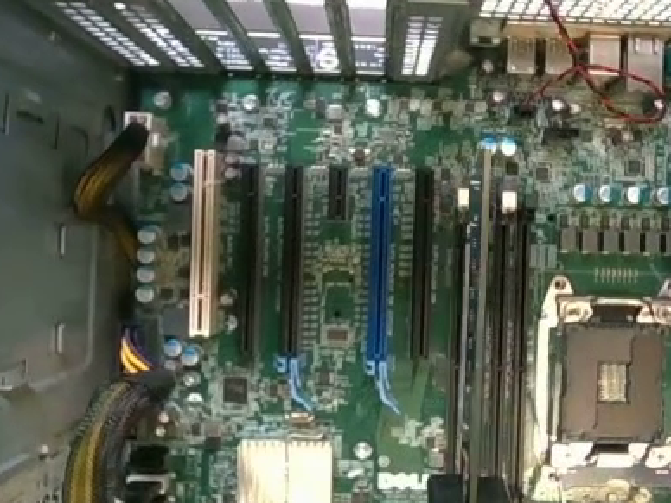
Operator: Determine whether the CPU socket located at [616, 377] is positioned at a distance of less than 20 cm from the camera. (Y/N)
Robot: N.
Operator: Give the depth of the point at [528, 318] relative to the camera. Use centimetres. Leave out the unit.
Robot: 32.4
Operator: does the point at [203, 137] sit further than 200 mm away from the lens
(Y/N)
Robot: Y.
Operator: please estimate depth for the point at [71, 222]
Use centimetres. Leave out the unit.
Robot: 28.7
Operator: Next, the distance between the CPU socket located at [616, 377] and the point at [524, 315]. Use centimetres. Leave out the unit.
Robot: 5.7
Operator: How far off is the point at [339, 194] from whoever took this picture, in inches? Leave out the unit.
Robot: 12.6
